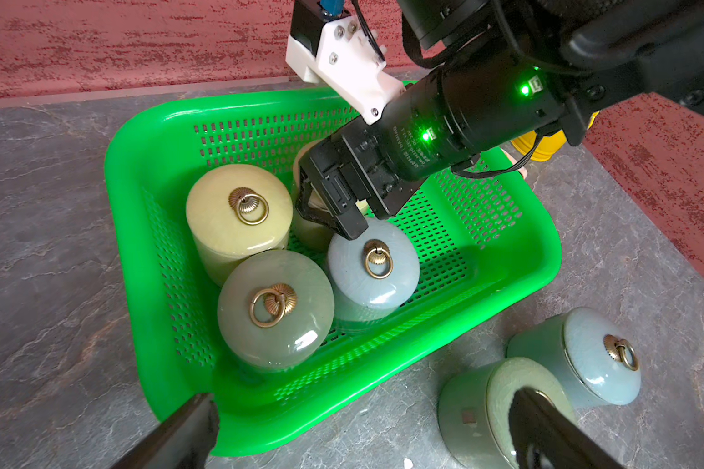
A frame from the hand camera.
what's the x/y/z offset of the cream canister from the fingertips in meters? camera axes: x right, y up, z backward
Answer:
(-0.093, 0.064, -0.137)
